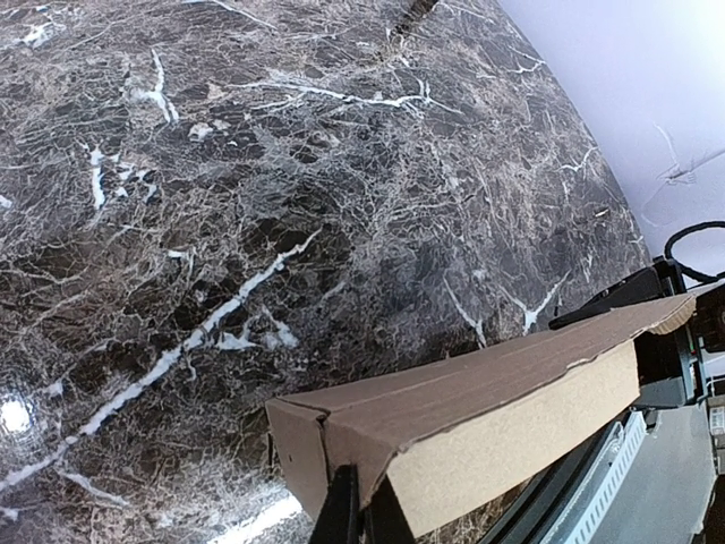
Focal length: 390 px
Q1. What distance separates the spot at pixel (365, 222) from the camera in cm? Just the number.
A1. 25.5

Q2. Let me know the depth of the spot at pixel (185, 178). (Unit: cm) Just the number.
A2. 20.5

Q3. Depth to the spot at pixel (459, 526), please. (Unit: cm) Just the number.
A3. 21.7

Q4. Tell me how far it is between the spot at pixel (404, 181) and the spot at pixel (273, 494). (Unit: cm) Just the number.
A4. 22.7

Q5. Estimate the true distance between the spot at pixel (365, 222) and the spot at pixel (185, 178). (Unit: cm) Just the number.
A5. 11.8

